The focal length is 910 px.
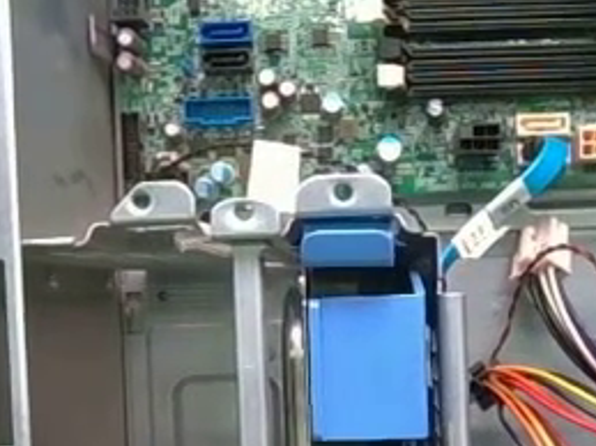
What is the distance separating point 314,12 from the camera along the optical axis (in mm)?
315

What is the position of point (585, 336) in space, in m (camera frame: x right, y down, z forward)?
(0.092, 0.036, 0.283)

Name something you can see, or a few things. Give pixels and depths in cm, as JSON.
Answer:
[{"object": "disk", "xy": [369, 348], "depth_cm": 16.5}]

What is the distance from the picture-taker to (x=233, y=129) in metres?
0.313

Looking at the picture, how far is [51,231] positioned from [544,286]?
0.509 ft

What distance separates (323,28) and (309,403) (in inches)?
6.86

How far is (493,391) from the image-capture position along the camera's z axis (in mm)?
279

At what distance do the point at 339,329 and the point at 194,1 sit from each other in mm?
181

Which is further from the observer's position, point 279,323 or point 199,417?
point 199,417

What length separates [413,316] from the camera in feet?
0.542

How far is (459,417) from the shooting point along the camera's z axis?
0.173 m

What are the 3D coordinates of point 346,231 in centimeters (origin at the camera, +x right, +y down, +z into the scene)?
(0.9, 0.2, 16.2)

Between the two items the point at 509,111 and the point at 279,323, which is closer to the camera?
the point at 279,323

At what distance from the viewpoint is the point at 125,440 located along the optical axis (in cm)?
31.6

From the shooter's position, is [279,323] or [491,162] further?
[491,162]

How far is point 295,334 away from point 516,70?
0.538 feet

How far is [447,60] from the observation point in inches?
11.98

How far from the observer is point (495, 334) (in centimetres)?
31.1
